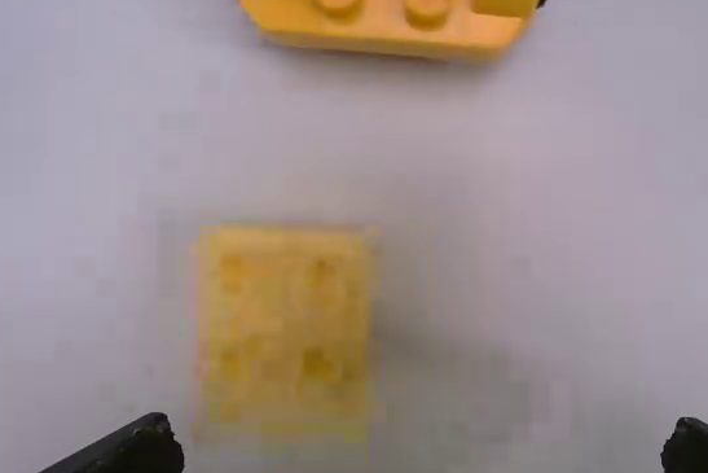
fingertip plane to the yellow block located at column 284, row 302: 1.2 centimetres
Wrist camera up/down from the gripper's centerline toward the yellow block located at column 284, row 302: Up
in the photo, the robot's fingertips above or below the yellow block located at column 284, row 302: Below
